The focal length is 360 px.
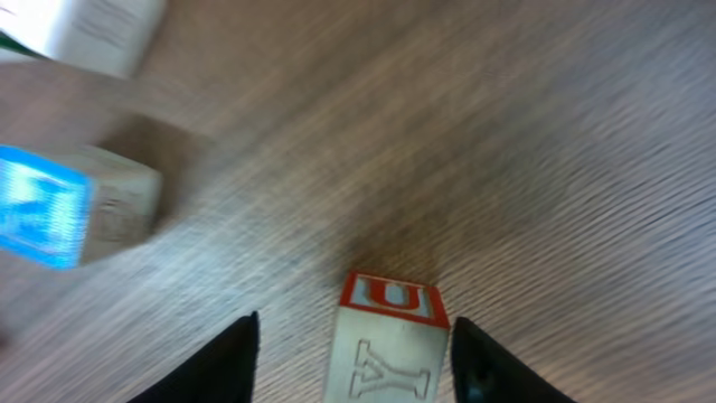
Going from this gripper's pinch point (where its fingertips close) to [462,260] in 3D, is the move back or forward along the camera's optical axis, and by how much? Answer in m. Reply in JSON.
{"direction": "forward", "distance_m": 0.026}

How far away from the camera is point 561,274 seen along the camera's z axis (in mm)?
118

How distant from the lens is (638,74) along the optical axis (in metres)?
0.108

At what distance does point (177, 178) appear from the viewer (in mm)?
128

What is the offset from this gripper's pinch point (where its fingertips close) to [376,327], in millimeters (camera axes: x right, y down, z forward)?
(6, -3, -3)

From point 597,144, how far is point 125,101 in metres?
0.159

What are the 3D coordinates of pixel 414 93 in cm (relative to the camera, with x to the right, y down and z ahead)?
(1.9, -3.4, 11.6)

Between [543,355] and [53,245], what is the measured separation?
156mm

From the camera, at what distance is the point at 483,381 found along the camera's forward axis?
7.2 cm

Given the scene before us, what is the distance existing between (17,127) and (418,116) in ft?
0.481

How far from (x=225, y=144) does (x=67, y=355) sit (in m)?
0.110

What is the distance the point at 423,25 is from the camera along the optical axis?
113 millimetres

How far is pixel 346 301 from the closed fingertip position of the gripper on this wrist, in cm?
0.8

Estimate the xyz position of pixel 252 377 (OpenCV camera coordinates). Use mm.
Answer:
(-25, 44, 89)

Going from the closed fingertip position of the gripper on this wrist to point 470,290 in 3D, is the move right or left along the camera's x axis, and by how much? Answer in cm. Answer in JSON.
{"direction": "right", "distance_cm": 3.9}

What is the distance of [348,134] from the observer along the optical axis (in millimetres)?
119

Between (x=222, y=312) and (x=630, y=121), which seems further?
(x=222, y=312)

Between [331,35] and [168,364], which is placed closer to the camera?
[331,35]

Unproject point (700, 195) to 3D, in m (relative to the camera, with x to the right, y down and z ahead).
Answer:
(0.106, -0.002, 0.110)

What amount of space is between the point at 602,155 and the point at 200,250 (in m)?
0.138

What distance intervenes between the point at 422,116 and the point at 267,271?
2.94 inches

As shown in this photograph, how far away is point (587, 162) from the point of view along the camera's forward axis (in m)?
0.113

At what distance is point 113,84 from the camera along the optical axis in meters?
0.127

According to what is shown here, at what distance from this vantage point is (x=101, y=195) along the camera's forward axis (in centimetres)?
10.5
